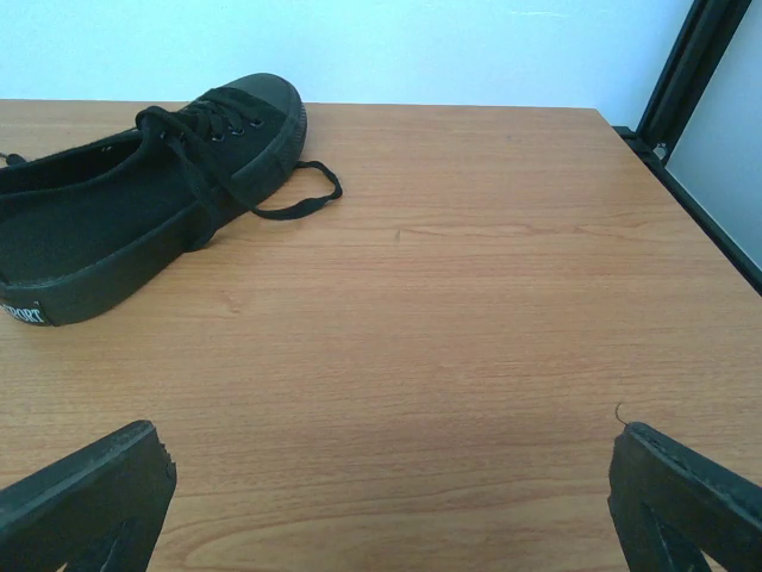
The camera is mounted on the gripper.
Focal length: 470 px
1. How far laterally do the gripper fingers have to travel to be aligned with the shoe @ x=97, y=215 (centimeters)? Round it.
I'd say 14 centimeters to the left.
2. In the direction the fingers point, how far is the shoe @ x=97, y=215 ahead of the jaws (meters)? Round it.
Still 0.15 meters.
